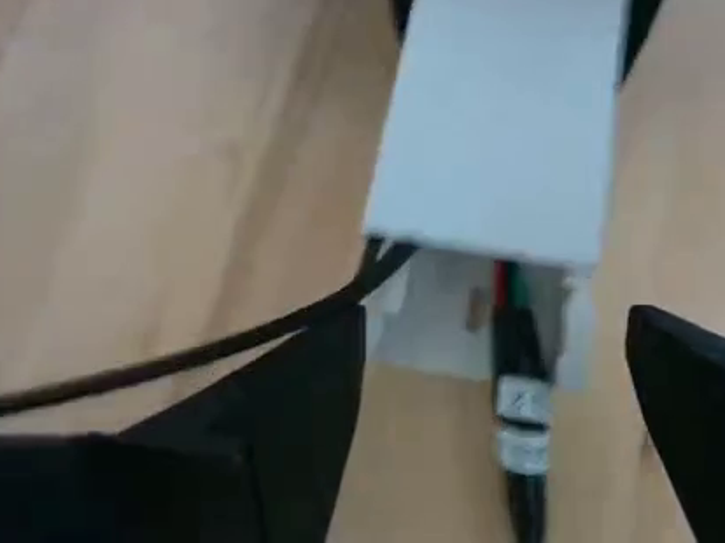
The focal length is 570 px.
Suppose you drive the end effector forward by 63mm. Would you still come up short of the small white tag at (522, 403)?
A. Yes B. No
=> B. No
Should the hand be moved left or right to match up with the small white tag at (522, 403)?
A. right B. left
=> A. right
